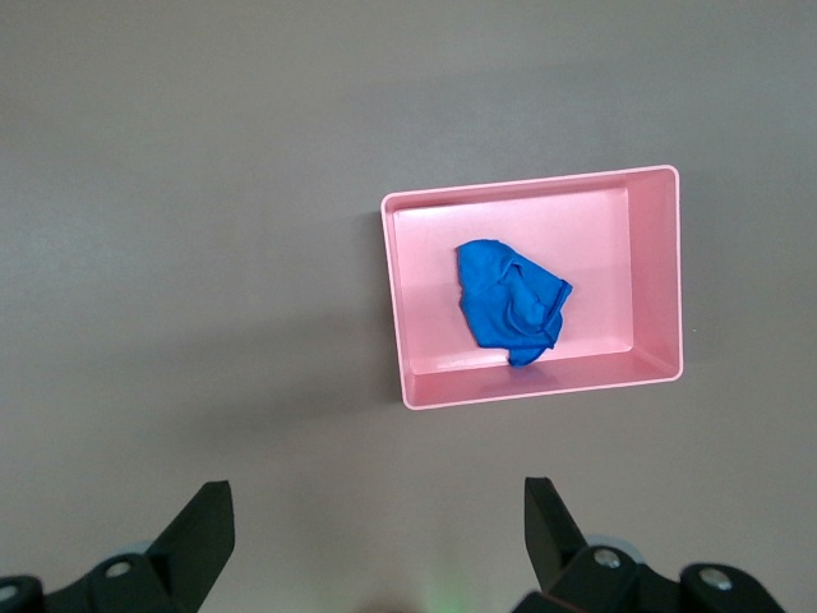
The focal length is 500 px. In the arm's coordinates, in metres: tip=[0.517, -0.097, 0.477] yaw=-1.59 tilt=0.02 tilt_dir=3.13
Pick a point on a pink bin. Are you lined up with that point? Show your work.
Pink bin: at (397, 308)
Going straight down, the gripper lands at: (398, 310)
Gap right in the picture: about -0.001 m
Gap up in the picture: about 0.001 m
Picture right, in the arm's axes = (cos(yaw), sin(yaw)) = (cos(-1.59), sin(-1.59)) = (-0.019, -1.000)
Picture up, in the arm's axes = (-sin(yaw), cos(yaw)) = (1.000, -0.019)
Move = gap right * picture right + gap up * picture up = -0.001 * (-0.019, -1.000) + 0.001 * (1.000, -0.019) = (0.001, 0.001) m
Goal = tip + move = (0.517, -0.097) + (0.001, 0.001) = (0.518, -0.096) m
Distance to move = sqrt(0.001^2 + 0.001^2) = 0.001 m
Lined up (within 0.02 m)? 0.001 < 0.02, so yes
